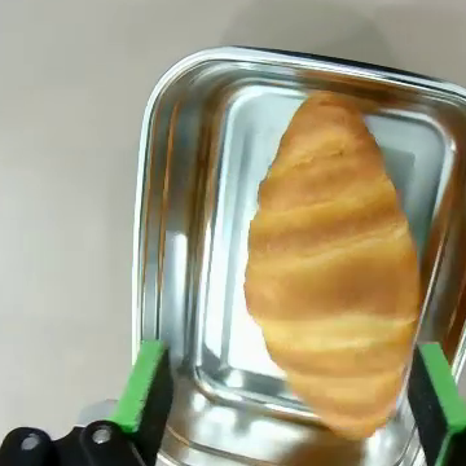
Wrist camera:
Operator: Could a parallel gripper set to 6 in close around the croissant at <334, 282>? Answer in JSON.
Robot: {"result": true}
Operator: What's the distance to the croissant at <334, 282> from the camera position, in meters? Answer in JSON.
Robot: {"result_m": 0.169}
